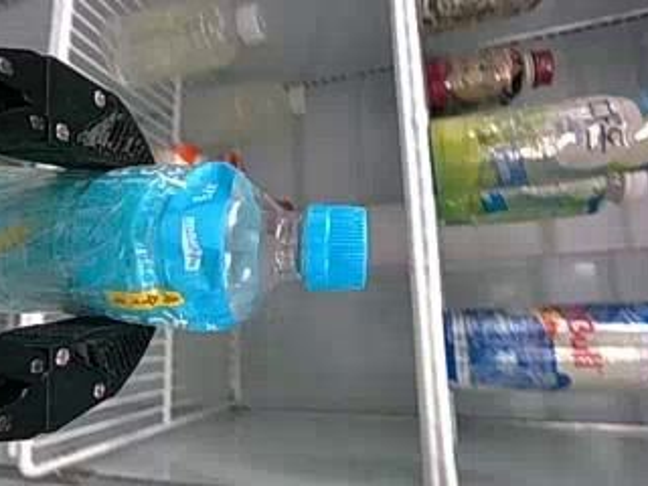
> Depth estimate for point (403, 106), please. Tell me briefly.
Somewhere near 0.266 metres.
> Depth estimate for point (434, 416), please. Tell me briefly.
Somewhere near 0.234 metres.
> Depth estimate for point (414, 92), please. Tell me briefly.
Somewhere near 0.265 metres.
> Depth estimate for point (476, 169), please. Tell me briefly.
Somewhere near 0.308 metres.
